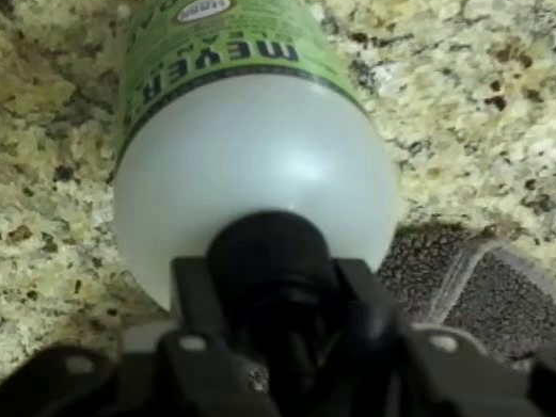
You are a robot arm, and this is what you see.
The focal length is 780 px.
- I'd like the distance from the camera to the black pump at column 270, row 247. I need it in centimetres.
= 16.8
- Which of the spot at column 279, row 294 or the spot at column 224, row 374 is the shorter distance from the camera?
= spot at column 224, row 374
- From this vantage point, how far off is the spot at column 494, row 282 (centimetres)?
= 34.4
- Between the spot at column 501, row 283 and the spot at column 163, row 75, which is nearer the lens?
= spot at column 163, row 75
- Give an estimate of the distance between the black pump at column 270, row 247 and the spot at column 224, row 374. I need it in centimetres.
= 5.4
